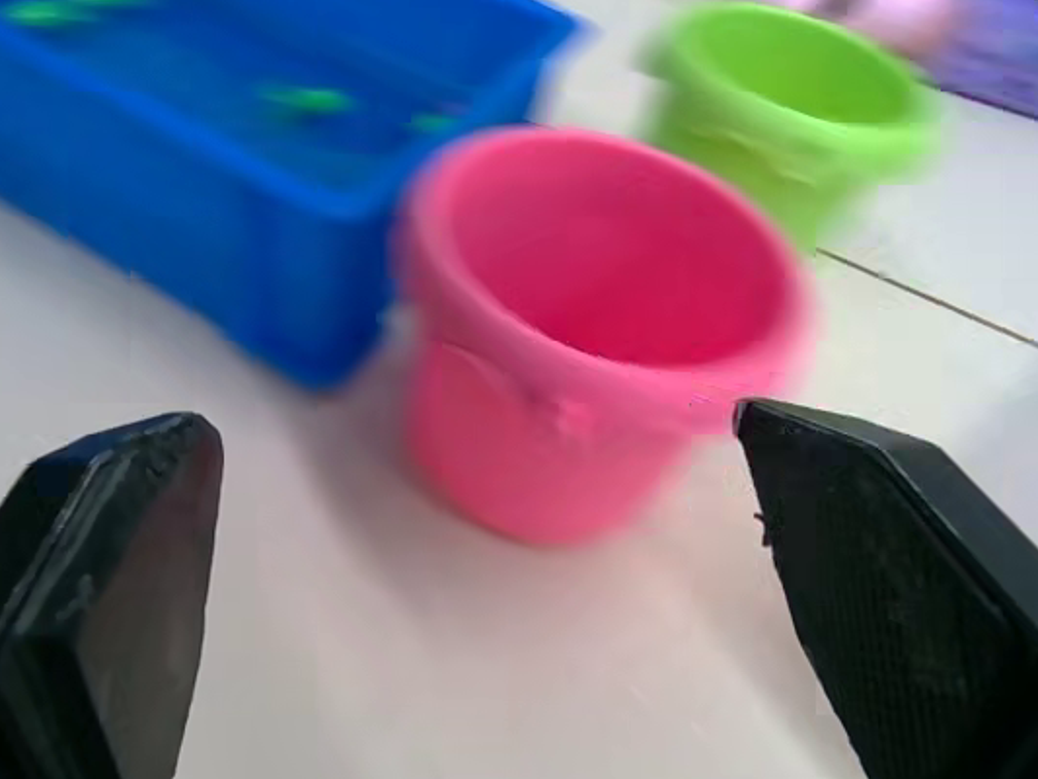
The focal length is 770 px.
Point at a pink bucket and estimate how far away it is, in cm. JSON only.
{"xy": [544, 347], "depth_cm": 18.2}
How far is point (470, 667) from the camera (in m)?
0.22
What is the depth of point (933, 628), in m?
0.06
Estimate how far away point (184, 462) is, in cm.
8.3
